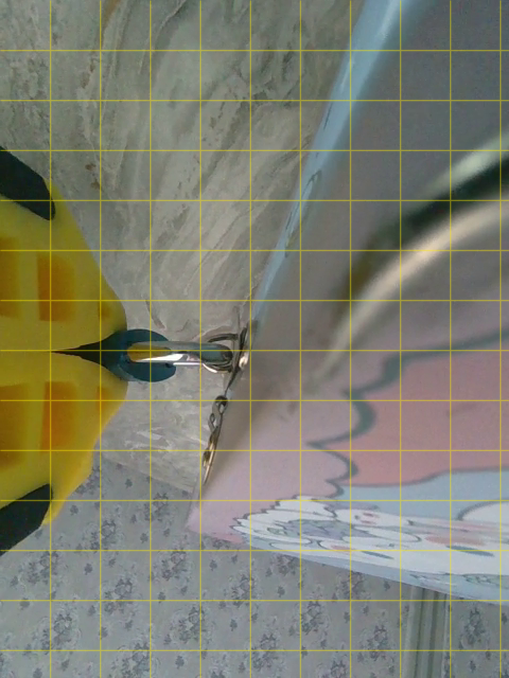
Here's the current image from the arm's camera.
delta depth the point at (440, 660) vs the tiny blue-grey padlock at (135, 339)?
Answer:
52.5 cm.
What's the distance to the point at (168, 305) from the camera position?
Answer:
21.6 cm.
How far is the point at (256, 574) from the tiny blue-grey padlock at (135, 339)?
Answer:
65.0 cm.
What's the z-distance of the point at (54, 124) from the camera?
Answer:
13.9 cm.
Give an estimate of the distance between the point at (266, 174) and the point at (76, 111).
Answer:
6.4 cm.
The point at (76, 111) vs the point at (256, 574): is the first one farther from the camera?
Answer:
No.
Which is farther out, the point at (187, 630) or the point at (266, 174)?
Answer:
The point at (187, 630).
